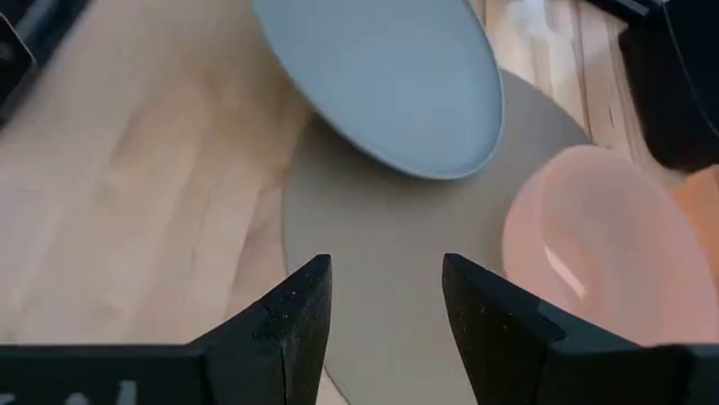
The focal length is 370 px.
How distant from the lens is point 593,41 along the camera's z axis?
19.47 inches

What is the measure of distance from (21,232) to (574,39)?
59.6 cm

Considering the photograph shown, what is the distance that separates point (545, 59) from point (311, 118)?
321 millimetres

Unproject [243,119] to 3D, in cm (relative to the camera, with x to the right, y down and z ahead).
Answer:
(-8.3, -6.3, 26.6)

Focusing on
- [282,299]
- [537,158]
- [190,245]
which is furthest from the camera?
[537,158]

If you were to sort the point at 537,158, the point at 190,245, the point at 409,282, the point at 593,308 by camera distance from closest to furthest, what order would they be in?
the point at 190,245
the point at 409,282
the point at 593,308
the point at 537,158

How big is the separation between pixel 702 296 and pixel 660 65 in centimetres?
32.1

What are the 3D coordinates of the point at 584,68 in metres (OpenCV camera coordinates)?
(0.292, -0.176, 0.461)

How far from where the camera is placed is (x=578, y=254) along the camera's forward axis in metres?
0.327

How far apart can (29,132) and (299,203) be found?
165mm

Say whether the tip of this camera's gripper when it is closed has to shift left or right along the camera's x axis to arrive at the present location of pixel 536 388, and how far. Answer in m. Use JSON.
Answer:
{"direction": "right", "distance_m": 0.020}

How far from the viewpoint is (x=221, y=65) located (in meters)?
0.276

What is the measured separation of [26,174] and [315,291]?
22.2 cm

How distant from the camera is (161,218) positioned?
0.223m

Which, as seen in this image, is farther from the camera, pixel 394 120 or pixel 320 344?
pixel 394 120

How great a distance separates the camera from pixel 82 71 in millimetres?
237

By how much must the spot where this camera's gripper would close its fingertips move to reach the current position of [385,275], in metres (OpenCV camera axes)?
(0.011, 0.031, 0.153)

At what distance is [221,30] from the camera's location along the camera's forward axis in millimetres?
287

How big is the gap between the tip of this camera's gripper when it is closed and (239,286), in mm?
147

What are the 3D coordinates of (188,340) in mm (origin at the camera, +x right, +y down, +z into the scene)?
(-95, 76, 206)

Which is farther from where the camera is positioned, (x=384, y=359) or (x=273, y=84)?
(x=273, y=84)

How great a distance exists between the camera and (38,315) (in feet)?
0.607

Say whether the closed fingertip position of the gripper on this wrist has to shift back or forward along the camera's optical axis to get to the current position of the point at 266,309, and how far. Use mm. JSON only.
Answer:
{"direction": "back", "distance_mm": 40}

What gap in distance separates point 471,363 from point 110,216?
21.6 cm

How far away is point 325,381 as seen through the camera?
0.225 meters

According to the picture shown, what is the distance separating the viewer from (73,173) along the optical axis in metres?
0.214

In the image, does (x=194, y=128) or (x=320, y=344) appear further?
(x=194, y=128)
